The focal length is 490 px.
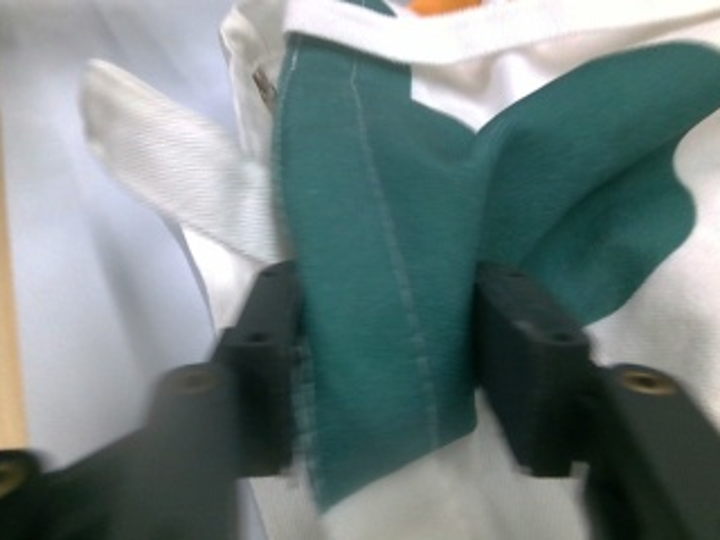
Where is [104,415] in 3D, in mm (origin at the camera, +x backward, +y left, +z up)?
(-145, 77, -44)

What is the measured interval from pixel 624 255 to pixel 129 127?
167 millimetres

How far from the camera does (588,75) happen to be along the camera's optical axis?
16.2cm

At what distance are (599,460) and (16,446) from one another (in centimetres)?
16.1

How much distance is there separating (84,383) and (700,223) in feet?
0.718

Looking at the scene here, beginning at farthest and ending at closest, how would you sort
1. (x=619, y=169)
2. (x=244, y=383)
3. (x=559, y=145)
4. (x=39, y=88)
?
(x=39, y=88) > (x=619, y=169) > (x=559, y=145) > (x=244, y=383)

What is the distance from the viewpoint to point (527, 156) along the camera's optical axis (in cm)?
14.3

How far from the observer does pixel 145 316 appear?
16.5 cm

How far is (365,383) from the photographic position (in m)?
0.086

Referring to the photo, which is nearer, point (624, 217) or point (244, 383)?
point (244, 383)

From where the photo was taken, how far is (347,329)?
90 mm

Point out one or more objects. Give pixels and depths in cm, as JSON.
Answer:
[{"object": "bag", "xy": [397, 226], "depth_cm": 10.7}]

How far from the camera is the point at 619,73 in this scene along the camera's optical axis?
0.515ft

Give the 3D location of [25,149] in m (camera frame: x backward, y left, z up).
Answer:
(-0.220, 0.155, 0.056)

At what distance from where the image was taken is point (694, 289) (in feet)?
0.529

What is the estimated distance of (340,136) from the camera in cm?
14.4

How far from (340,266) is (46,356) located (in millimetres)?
121

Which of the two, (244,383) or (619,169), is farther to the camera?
(619,169)
